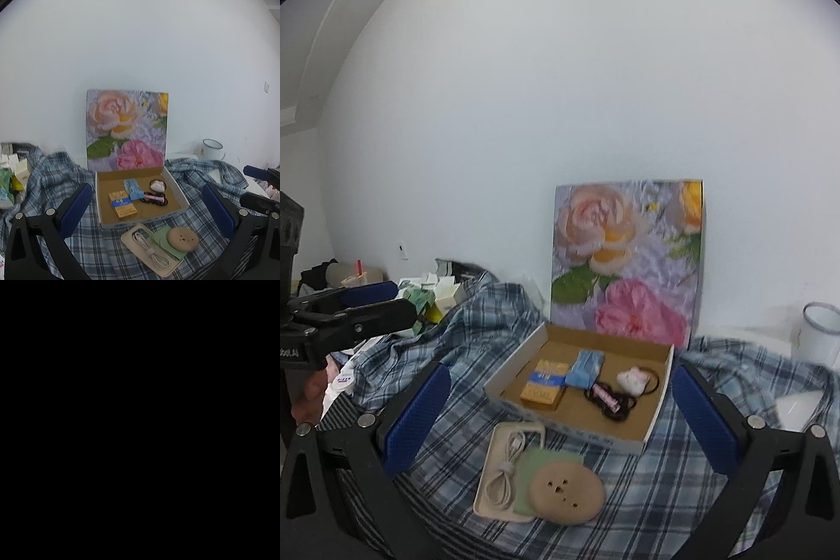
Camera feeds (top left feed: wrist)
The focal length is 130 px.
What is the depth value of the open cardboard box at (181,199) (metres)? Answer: 0.344
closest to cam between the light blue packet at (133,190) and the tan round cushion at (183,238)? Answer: tan round cushion
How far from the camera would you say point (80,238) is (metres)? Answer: 0.227
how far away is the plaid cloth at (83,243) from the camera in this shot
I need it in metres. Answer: 0.217
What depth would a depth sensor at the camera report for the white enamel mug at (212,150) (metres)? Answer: 0.537
